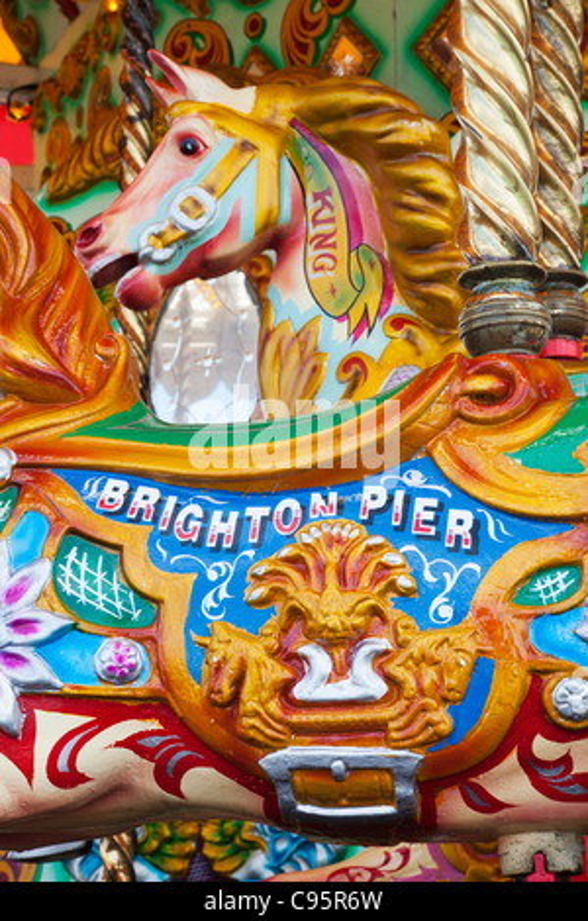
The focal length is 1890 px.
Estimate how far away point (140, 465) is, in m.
2.529
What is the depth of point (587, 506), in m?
2.406
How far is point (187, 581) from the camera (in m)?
2.460
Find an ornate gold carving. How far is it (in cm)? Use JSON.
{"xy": [336, 649], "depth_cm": 240.0}
